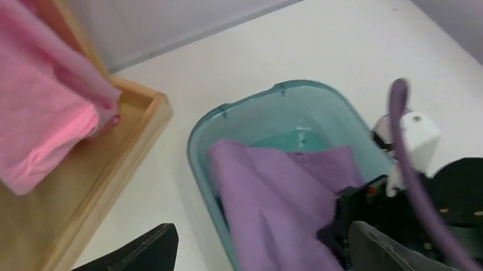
> Please say distance from gripper finger tip until the pink garment at (40,98). Answer in meters.
0.202
